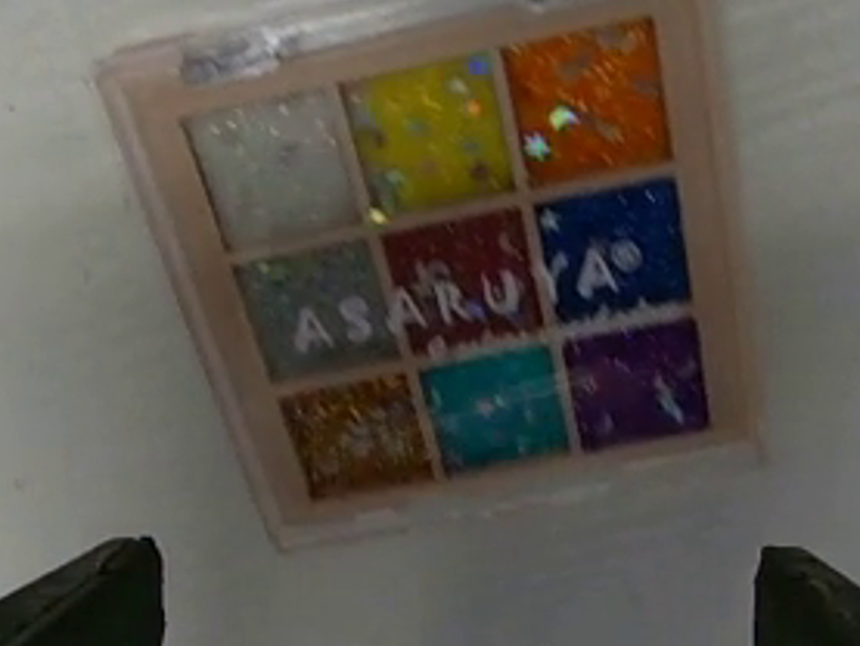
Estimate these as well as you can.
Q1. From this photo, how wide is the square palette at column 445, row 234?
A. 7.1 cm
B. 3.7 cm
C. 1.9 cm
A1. A.

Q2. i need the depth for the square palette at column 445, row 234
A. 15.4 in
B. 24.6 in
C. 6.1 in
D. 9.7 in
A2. C.

